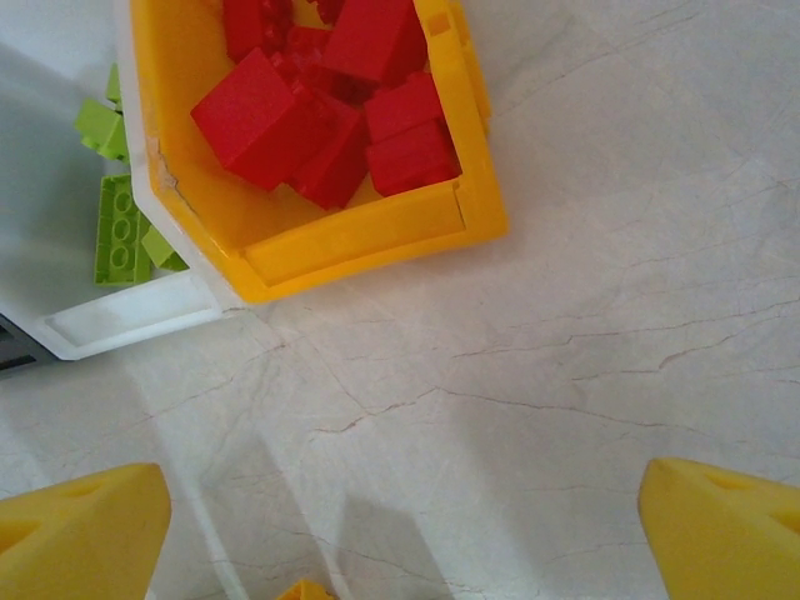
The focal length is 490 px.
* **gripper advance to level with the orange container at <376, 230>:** 4.6 in
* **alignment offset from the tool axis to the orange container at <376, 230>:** left: 0.3 in, up: 0.5 in
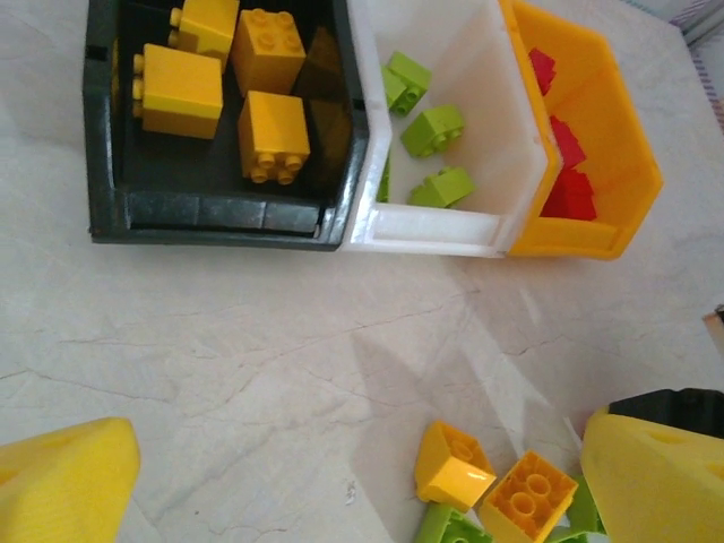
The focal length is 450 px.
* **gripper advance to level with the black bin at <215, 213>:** 5.2 in
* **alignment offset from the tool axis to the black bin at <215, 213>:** left: 2.6 in, up: 0.2 in
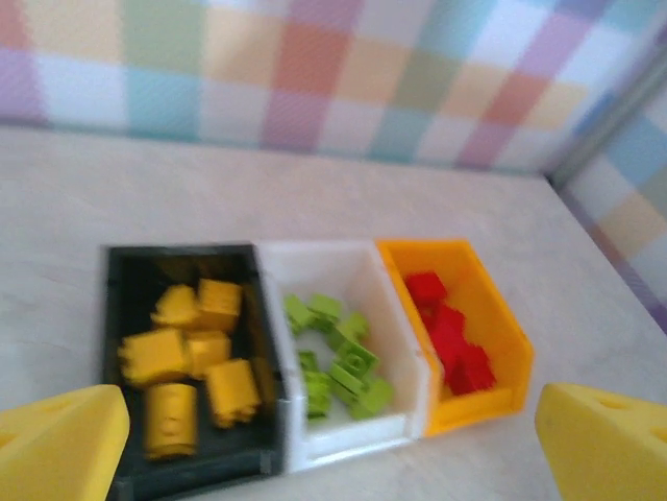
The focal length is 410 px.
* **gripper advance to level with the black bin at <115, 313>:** 6.7 in
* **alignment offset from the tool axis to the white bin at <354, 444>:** right: 0.8 in, down: 8.0 in
